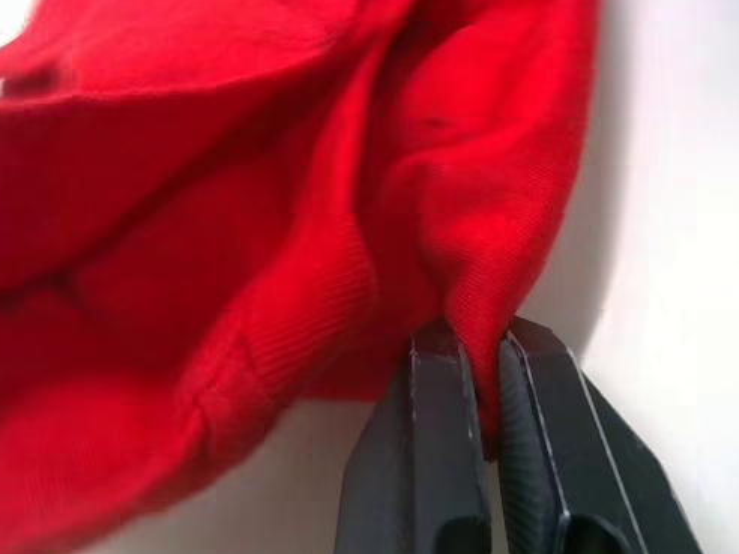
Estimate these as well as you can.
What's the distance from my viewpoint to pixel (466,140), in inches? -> 4.1 in
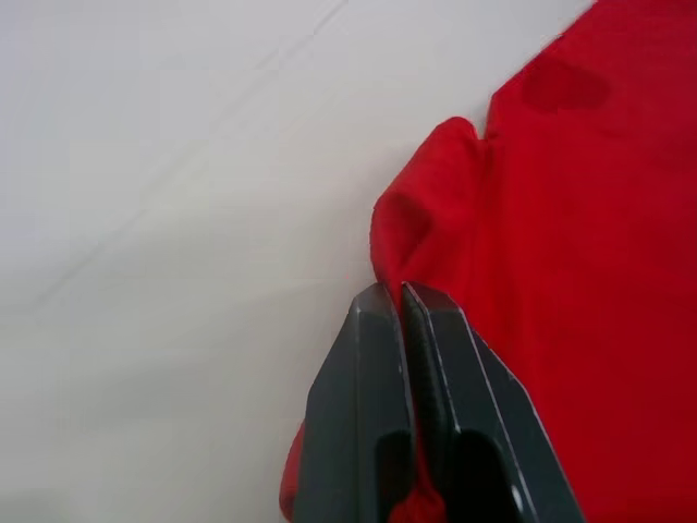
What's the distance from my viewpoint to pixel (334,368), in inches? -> 2.6 in
